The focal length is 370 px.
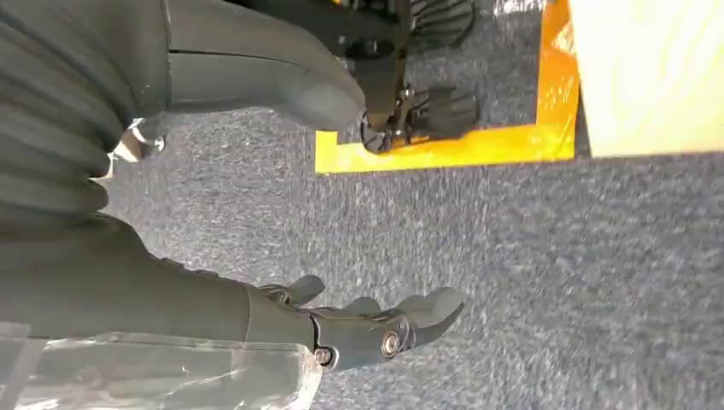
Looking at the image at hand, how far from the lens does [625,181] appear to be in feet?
1.021
